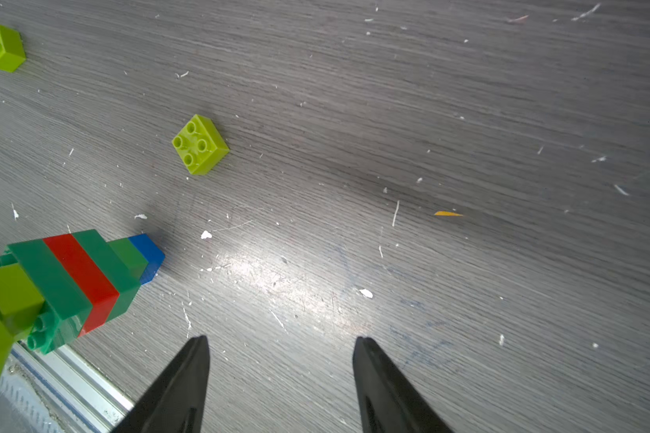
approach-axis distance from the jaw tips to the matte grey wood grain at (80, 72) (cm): 24.3
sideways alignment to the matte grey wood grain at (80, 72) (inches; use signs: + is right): -8.7
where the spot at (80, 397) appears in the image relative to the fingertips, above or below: below
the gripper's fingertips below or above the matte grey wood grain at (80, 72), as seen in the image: below
